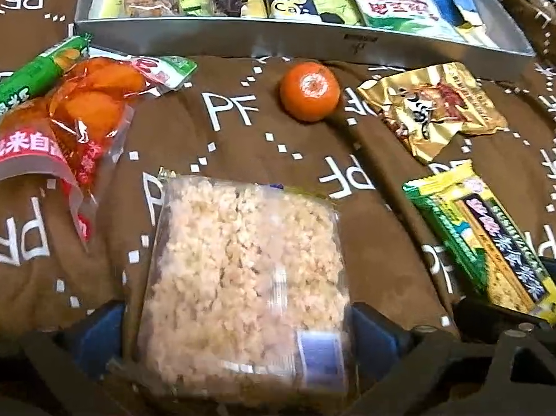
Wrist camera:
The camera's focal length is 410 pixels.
[request] Someone sees this photo reflected in a mirror. Which half, right or left, should they look at to find the gold snack pouch seen at (439, 110)?
[reply] left
[request] Of the left or right border of the picture, which does the gold snack pouch seen at (439, 110) sit nearer to?
[reply] right
[request] In the camera image, which way should you move to go from the orange-red pouch seen at (67, 123) toward the mandarin seen at (310, 91), right or left?
[reply] right
[request] Which side of the orange-red pouch seen at (67, 123) would you tap to send it away from the middle of the picture, left or right?
[reply] right
